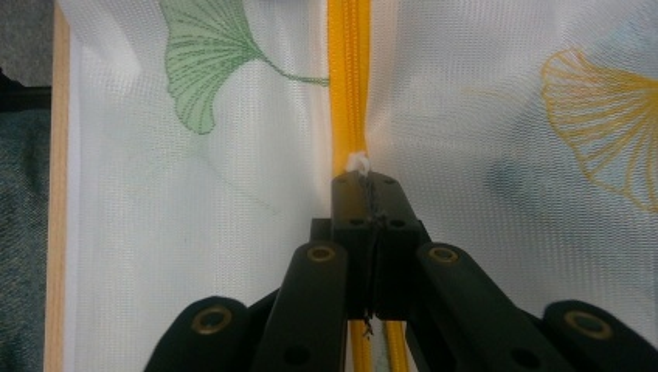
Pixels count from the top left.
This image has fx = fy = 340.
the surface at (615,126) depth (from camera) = 0.12 m
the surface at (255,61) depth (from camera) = 0.13 m
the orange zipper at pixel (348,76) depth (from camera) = 0.11 m
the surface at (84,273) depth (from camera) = 0.13 m
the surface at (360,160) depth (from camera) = 0.11 m
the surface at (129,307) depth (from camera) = 0.13 m
